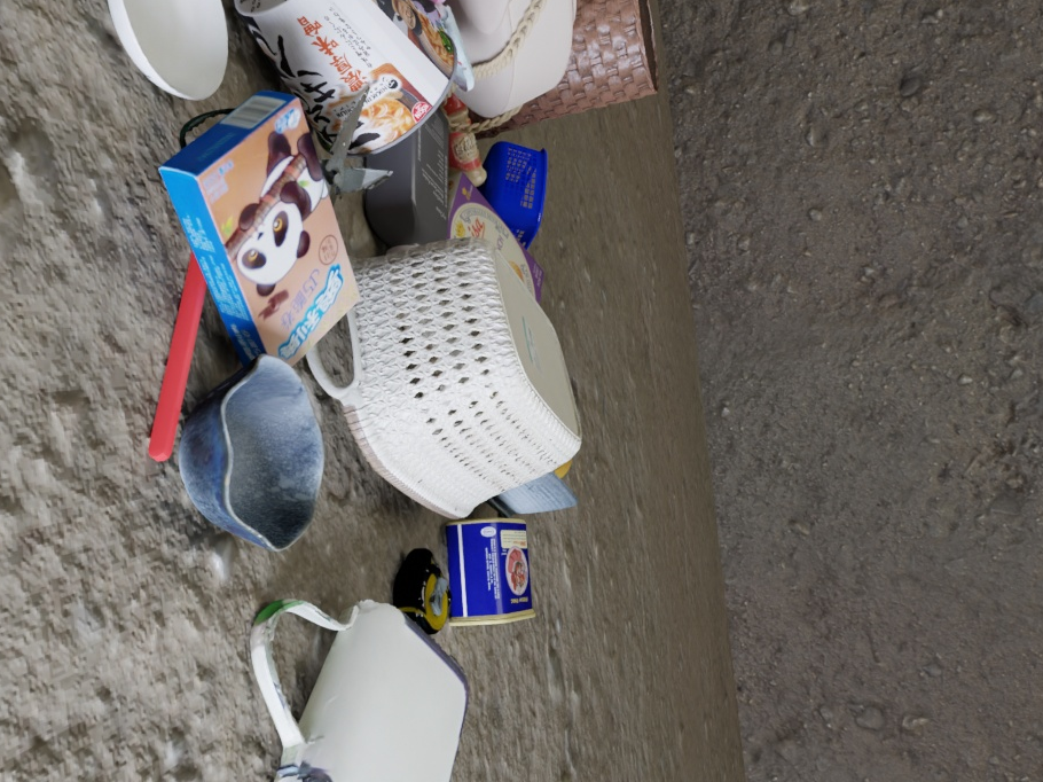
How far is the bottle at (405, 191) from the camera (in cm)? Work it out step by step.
Opposite edges: (437, 111), (436, 241)
Real size ≈ 11.2 cm
Size in the image = √((437 - 436)² + (241 - 111)²) = 130 px
Focal length ≈ 1050 px
Distance from the camera = focal length · real size / size in the image = 1050 · 11.2 / 130 = 90.5 cm
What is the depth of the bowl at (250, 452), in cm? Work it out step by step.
Opposite edges: (265, 354), (265, 548)
Real size ≈ 11.2 cm
Size in the image = 548 - 354 = 194 px
Distance from the camera = focal length · real size / size in the image = 1050 · 11.2 / 194 = 60.6 cm
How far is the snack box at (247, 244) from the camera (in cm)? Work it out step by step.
Opposite edges: (222, 118), (316, 343)
Real size ≈ 14.5 cm
Size in the image = √((316 - 222)² + (343 - 118)²) = 244 px
Distance from the camera = focal length · real size / size in the image = 1050 · 14.5 / 244 = 62.4 cm
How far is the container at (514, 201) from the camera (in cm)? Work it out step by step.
Opposite edges: (538, 149), (522, 247)
Real size ≈ 10.3 cm
Size in the image = √((538 - 522)² + (247 - 149)²) = 99 px
Distance from the camera = focal length · real size / size in the image = 1050 · 10.3 / 99 = 109.2 cm
